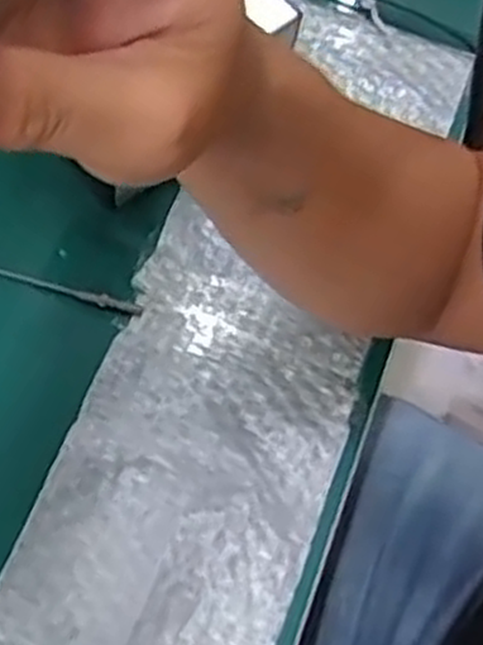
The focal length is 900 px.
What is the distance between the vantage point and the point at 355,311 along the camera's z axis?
15.28 inches

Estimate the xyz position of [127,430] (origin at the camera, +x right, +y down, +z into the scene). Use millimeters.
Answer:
(-56, 52, 447)

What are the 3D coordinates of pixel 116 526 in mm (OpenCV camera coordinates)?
(-59, 94, 433)

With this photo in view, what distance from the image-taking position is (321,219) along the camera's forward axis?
0.310 metres

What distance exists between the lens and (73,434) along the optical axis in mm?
439

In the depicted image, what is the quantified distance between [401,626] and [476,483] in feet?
0.336

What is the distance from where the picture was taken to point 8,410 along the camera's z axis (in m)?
0.460

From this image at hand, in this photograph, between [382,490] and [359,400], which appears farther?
[382,490]

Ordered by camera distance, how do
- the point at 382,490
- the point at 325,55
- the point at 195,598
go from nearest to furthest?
1. the point at 195,598
2. the point at 325,55
3. the point at 382,490

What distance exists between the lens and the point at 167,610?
42.4cm

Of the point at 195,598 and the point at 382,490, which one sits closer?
the point at 195,598

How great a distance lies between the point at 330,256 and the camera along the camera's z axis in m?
0.337

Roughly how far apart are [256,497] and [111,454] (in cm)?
7.1

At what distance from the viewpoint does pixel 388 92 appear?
0.514 meters

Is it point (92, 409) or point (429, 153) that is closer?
point (429, 153)

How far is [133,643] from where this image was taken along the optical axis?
1.372 feet

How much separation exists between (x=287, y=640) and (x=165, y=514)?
2.98 inches

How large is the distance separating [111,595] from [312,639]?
0.237m

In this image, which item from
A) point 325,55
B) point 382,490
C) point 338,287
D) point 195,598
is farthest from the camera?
point 382,490

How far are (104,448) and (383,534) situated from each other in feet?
0.765

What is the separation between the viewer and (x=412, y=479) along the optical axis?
1.989ft

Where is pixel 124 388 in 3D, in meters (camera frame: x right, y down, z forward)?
(-0.059, 0.033, 0.453)

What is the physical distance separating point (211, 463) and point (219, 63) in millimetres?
279
